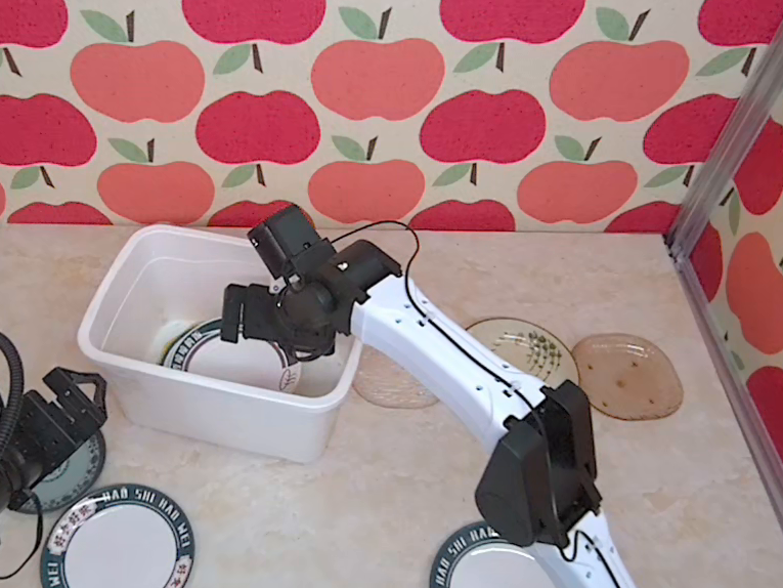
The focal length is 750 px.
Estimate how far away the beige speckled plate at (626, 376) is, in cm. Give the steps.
Real span ≈ 14.8 cm
Opposite edges: (587, 336), (666, 415)
Apparent span = √((666 − 587)² + (415 − 336)²) = 112 px
Depth = focal length × real span ÷ apparent span = 750 × 14.8 ÷ 112 = 99.1 cm
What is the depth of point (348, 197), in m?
1.215
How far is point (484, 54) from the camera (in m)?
1.041
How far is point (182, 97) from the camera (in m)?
1.082
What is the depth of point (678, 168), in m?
1.178
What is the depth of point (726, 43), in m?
1.020
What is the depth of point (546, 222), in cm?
126.1
